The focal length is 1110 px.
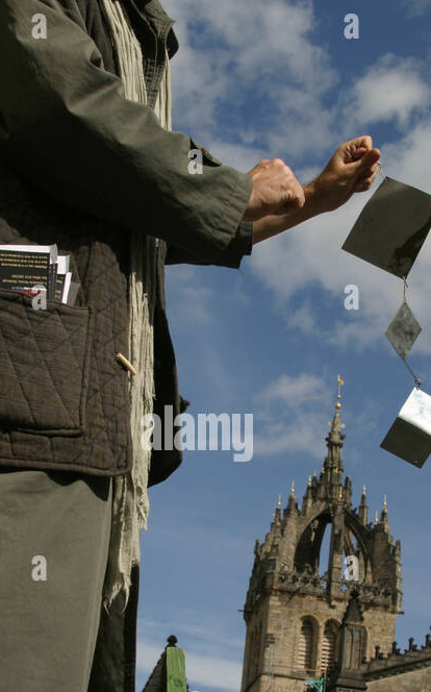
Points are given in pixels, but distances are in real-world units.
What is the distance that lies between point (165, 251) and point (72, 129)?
0.55m

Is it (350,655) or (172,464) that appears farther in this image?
(350,655)

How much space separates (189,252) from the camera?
2.06 m

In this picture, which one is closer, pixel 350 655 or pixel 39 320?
pixel 39 320

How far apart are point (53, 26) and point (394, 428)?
1.97 metres

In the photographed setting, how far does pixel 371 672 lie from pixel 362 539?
17.4m

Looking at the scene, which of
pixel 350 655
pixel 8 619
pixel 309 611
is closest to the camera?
pixel 8 619

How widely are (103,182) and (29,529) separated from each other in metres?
0.56

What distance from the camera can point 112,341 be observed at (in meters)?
1.80

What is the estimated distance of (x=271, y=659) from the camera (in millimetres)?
53364

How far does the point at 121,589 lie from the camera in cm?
195

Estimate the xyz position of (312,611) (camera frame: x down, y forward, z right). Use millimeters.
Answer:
(13438, 55585, 4972)

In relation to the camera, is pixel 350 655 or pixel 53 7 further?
pixel 350 655

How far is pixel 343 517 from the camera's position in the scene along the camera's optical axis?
59.8 m

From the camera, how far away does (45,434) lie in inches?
64.7

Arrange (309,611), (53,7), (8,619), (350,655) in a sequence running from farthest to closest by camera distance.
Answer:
1. (309,611)
2. (350,655)
3. (53,7)
4. (8,619)

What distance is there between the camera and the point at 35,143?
5.77ft

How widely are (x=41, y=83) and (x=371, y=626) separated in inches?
2263

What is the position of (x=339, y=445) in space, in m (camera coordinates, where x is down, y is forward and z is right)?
(5.58, 62.44, 6.99)

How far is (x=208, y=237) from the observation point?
1878 millimetres

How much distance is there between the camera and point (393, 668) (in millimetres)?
42775

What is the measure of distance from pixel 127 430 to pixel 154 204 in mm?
365

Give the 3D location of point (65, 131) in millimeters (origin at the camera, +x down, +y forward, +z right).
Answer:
(-324, 1752, -231)
